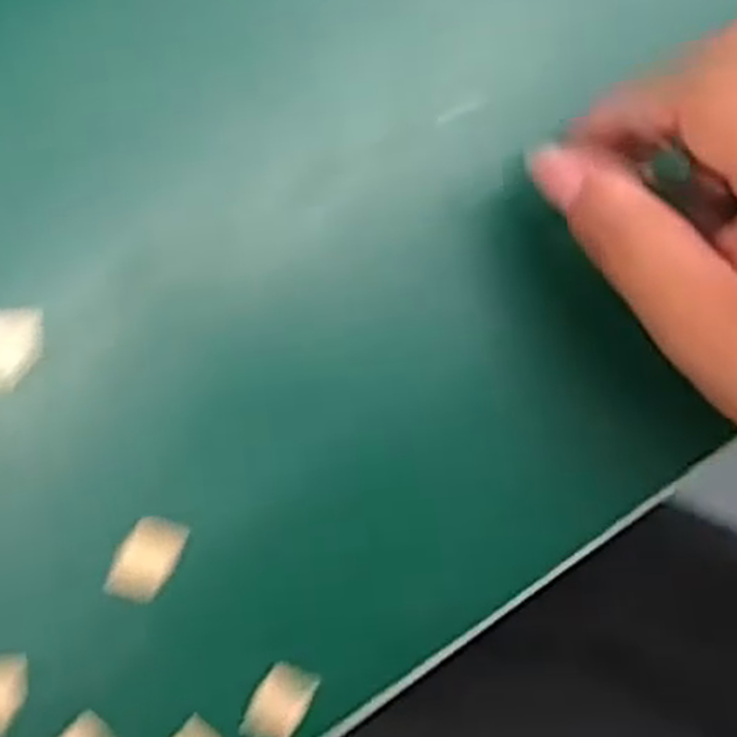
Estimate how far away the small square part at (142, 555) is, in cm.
34.0
